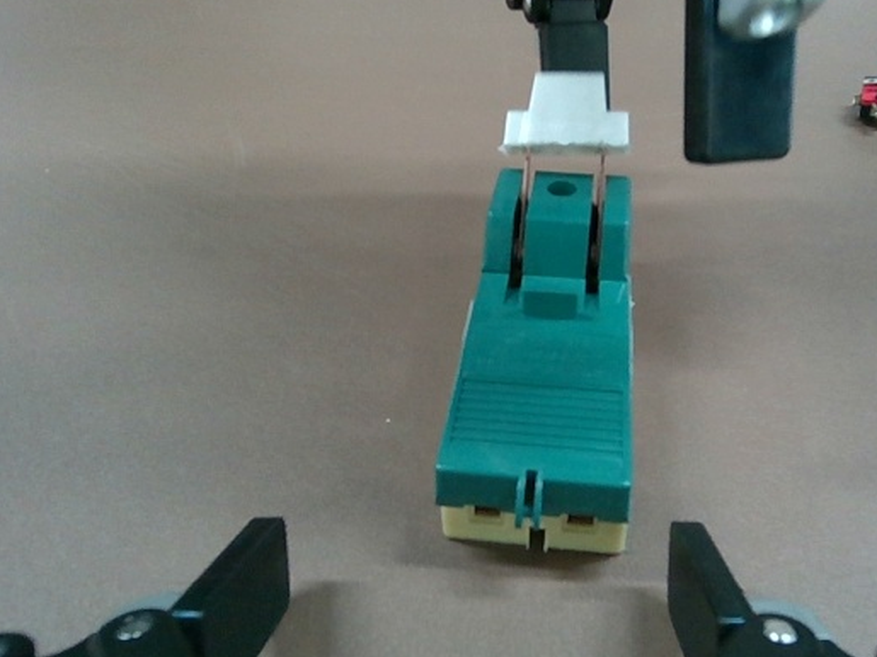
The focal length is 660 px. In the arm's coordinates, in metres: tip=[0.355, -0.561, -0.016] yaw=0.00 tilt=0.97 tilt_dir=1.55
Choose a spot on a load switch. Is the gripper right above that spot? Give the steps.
Load switch: at (540, 388)
Spot straight below the gripper: (478, 559)
Gap right in the image ≈ 0.015 m
Gap up in the image ≈ 0.024 m
Image right, in the arm's axes = (cos(yaw), sin(yaw)) = (cos(0.00), sin(0.00)) = (1.000, 0.000)
Image up, in the arm's axes = (-sin(yaw), cos(yaw)) = (0.000, 1.000)
Move = gap right × image right + gap up × image up = 0.015 × (1.000, 0.000) + 0.024 × (0.000, 1.000) = (0.015, 0.024) m
New position = tip + move = (0.355, -0.561) + (0.015, 0.024) = (0.370, -0.537) m
Length of the move = √(0.015² + 0.024²) = 0.028 m
Lined up (within 0.02 m)? 0.028 ≥ 0.02, so no
